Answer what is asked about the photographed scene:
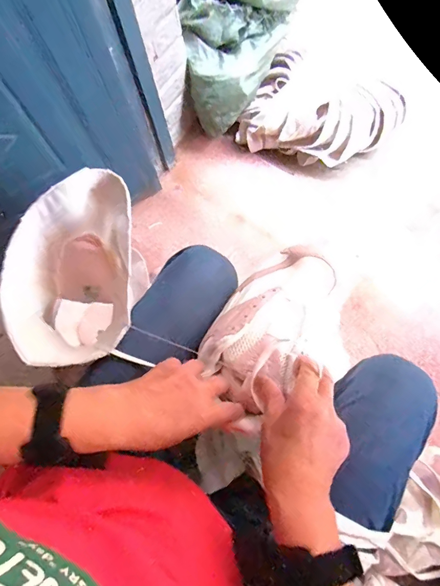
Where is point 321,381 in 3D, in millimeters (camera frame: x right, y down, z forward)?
(95, 83, 370)

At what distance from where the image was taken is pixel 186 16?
925 millimetres

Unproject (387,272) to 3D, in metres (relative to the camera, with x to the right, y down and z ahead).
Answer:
(0.418, -0.052, 0.985)

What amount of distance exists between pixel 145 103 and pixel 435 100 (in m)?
0.986

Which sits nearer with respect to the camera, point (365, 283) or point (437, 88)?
point (365, 283)

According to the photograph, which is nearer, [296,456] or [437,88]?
[296,456]

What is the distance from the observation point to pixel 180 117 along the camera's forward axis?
1.060 m

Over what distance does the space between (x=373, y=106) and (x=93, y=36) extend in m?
0.697

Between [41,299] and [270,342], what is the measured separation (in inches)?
11.45

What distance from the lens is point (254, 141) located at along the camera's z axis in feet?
3.482

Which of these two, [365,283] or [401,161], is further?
[401,161]

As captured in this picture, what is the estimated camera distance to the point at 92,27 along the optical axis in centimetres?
67.8

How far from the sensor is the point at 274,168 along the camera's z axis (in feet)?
3.582

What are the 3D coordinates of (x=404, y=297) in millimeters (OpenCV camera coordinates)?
(449, 12, 960)

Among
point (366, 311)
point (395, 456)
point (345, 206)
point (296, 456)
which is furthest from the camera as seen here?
point (345, 206)

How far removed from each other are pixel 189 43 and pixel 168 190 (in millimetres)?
350

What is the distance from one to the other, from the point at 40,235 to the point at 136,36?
1.729ft

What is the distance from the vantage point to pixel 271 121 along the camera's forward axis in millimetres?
1005

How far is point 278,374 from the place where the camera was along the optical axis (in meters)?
0.399

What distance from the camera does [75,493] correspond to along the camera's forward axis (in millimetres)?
306

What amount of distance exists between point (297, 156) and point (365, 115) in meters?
0.197

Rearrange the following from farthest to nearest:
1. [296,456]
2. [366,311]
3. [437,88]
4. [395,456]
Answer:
1. [437,88]
2. [366,311]
3. [395,456]
4. [296,456]

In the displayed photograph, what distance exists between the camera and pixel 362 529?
0.393 m
